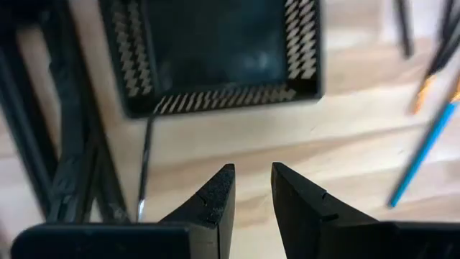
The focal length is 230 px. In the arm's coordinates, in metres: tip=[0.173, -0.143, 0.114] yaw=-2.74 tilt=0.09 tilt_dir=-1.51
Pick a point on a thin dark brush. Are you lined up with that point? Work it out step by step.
Thin dark brush: at (144, 162)
Where the gripper would land: (238, 116)
Error right in the image ~ -0.099 m
Error up in the image ~ -0.046 m
Image right, in the arm's axes = (cos(yaw), sin(yaw)) = (cos(-2.74), sin(-2.74)) = (-0.920, -0.391)
Image up, in the arm's axes = (-sin(yaw), cos(yaw)) = (0.391, -0.920)
Move = error right * image right + error up * image up = -0.099 * (-0.920, -0.391) + (-0.046) * (0.391, -0.920) = (0.073, 0.081) m
New position = tip + move = (0.173, -0.143) + (0.073, 0.081) = (0.246, -0.062) m
Distance to move = sqrt(0.073**2 + 0.081**2) = 0.109 m
Lined up (within 0.02 m)? 0.109 >= 0.02, so no
